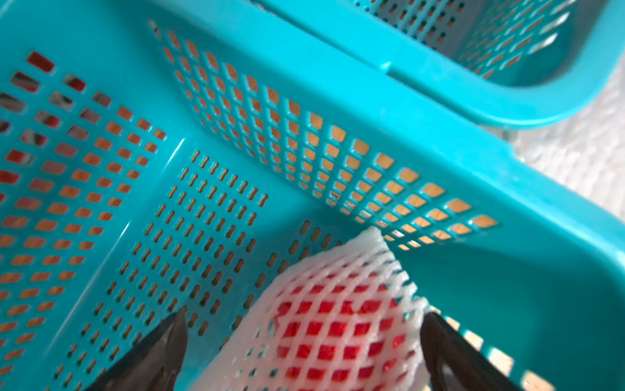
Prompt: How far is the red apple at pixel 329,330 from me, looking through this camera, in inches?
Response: approx. 4.5 inches

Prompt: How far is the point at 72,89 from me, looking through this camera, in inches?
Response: approx. 4.6 inches

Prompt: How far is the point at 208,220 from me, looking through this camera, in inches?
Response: approx. 7.2 inches

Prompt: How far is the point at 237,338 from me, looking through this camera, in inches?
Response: approx. 5.4 inches

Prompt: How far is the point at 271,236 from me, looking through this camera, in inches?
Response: approx. 7.1 inches

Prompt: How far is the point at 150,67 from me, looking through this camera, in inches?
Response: approx. 5.4 inches

